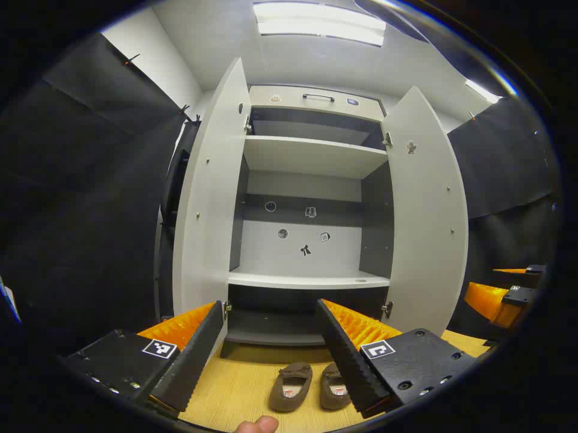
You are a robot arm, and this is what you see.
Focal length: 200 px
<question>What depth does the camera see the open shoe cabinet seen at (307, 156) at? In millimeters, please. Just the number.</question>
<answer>635</answer>
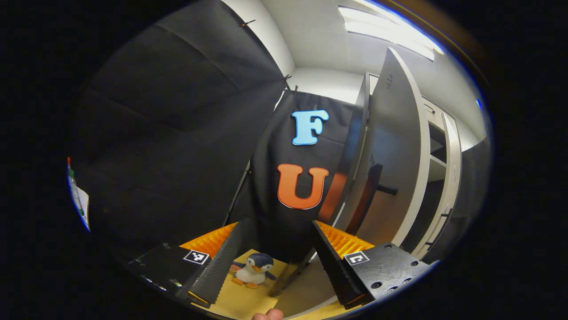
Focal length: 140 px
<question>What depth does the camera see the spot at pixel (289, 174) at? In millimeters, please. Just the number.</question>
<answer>982</answer>
